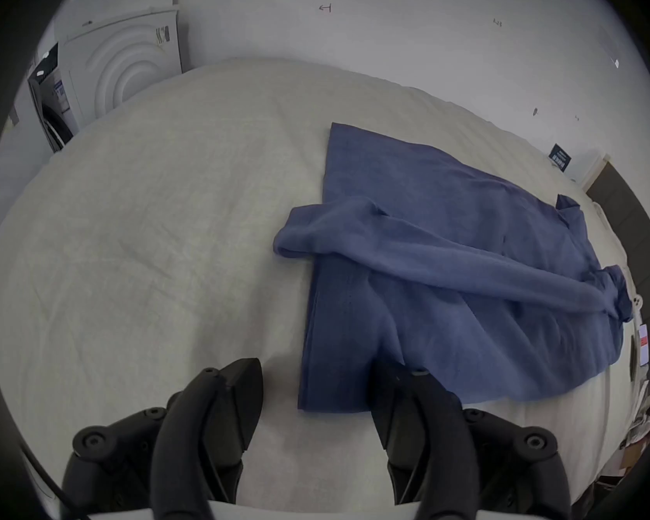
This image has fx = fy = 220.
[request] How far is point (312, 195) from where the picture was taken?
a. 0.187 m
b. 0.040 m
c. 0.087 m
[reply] a.
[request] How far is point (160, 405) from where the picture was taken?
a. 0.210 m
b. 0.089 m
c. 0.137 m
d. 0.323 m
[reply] b.
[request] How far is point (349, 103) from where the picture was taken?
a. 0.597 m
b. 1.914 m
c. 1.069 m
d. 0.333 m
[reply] d.
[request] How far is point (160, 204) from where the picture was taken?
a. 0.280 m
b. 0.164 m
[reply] b.
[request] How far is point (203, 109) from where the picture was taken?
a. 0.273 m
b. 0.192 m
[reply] a.
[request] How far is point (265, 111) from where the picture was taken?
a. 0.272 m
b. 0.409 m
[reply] a.
